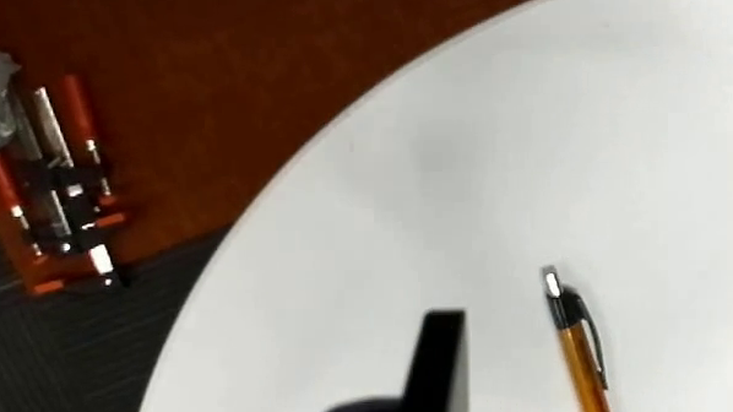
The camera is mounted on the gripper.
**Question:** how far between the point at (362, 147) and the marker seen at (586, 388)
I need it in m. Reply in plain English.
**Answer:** Around 0.142 metres.

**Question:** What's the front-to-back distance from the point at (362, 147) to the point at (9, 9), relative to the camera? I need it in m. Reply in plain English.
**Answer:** Close to 0.708 metres.

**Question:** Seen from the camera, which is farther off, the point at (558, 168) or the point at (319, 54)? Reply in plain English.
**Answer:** The point at (319, 54) is the more distant one.

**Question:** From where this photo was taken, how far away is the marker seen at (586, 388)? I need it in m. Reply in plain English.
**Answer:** Roughly 0.381 metres from the viewpoint.

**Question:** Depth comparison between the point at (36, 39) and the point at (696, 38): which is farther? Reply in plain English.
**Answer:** The point at (36, 39) is the more distant one.

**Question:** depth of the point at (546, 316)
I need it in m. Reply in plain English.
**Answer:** It's about 0.379 metres away.

